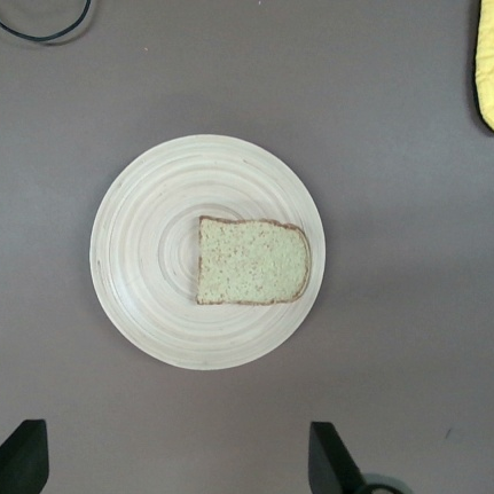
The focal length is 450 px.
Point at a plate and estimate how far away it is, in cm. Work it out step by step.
Pixel: (221, 177)
Endpoints: (124, 169), (289, 335)
Apparent span = sqrt((289 - 124)**2 + (335 - 169)**2) = 234 px
Actual span ~ 30.4 cm
Depth = focal length * actual span / apparent span = 450 * 30.4 / 234 = 58.5 cm
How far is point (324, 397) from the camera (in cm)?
64.4
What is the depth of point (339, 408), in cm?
64.5
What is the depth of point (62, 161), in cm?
59.5
